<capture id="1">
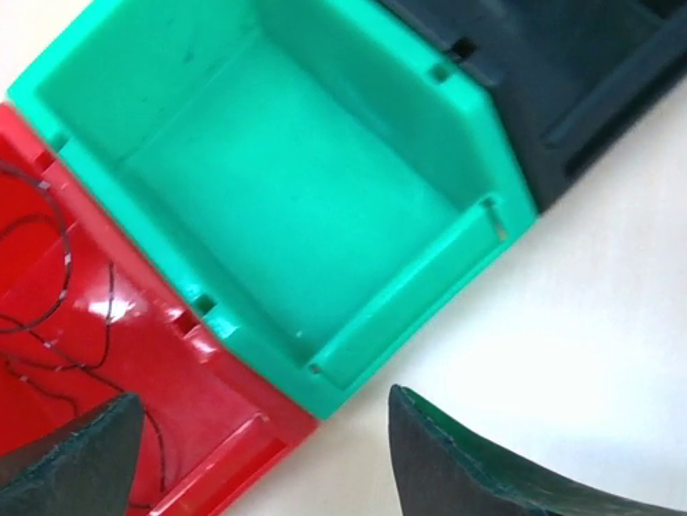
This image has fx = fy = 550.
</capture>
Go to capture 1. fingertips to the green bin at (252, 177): 156 millimeters
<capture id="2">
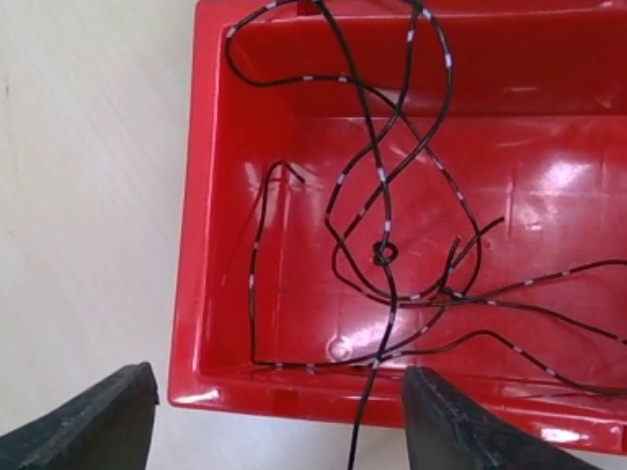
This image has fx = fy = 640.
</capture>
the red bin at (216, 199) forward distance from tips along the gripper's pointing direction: 59 millimeters
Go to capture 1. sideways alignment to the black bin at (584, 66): 143 millimeters right
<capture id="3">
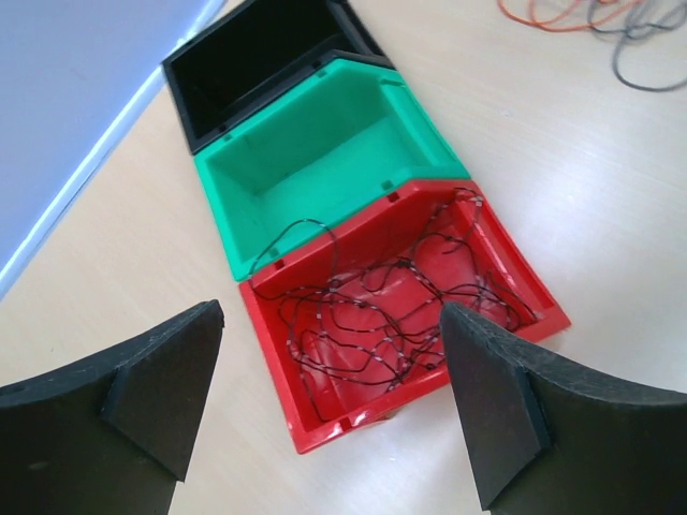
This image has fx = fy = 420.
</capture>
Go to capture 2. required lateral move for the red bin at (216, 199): left
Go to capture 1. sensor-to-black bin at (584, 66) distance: 245 millimeters
